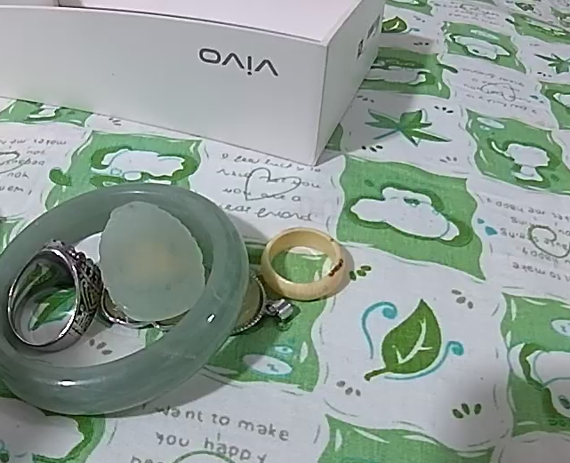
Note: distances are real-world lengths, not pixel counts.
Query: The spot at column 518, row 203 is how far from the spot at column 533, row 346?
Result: Best guess: 6.0 cm.
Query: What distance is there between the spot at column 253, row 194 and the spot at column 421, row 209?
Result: approx 5.3 cm
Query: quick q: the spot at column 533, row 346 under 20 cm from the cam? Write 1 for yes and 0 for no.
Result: 1
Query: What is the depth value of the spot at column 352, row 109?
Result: Estimated at 21.1 cm.
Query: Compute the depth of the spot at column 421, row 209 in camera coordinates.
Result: 17.1 cm.
